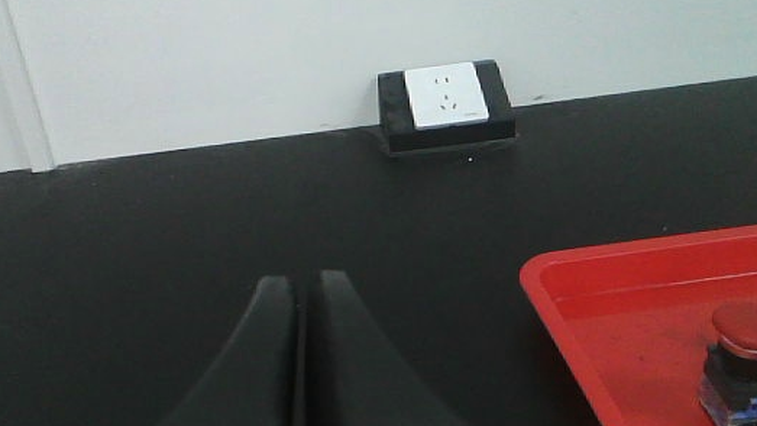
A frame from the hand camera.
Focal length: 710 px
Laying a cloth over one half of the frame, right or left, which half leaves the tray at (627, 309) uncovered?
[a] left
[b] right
a

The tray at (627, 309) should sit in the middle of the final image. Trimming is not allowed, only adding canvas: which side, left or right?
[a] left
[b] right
b

